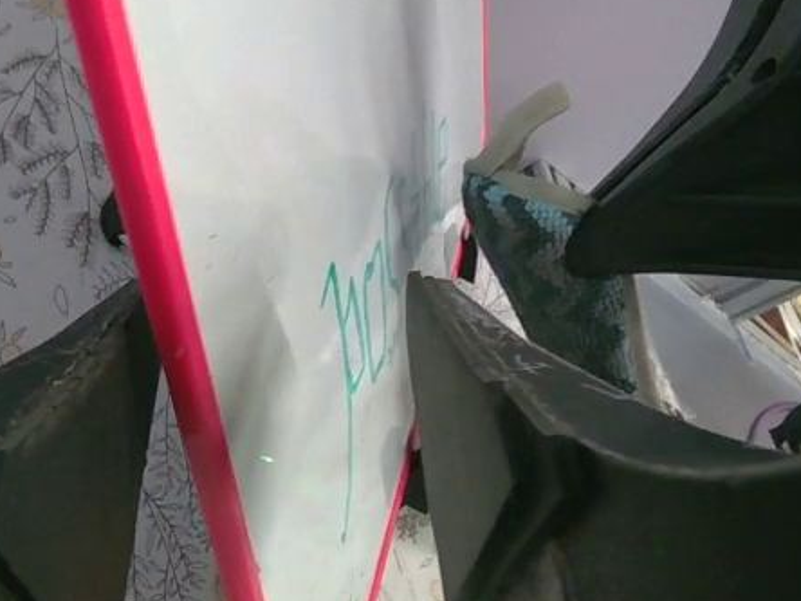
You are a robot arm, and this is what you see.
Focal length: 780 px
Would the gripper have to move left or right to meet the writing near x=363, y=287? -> I'd say right.
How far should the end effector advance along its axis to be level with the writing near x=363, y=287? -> 4.0 centimetres ahead.
